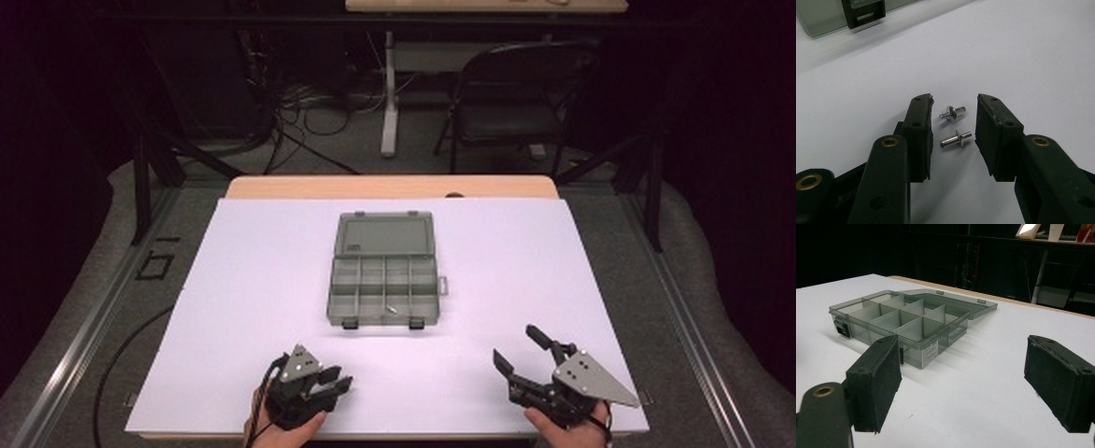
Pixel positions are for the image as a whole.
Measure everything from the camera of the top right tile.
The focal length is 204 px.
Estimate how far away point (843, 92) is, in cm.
11.8
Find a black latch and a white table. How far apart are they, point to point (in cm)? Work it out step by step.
Black latch: at (863, 13), depth: about 13.2 cm
White table: at (1047, 61), depth: about 15.8 cm
Difference across the image: about 13.6 cm
Depth difference = 15.8 - 13.2 = 2.6 cm
Straight-line distance = sqrt(difference across the image^2 + depth difference^2) = sqrt(13.6^2 + 2.6^2) = 13.8 cm
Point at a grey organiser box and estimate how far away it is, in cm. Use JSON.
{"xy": [828, 20], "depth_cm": 12.8}
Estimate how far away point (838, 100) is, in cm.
11.5
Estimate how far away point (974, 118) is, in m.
0.12
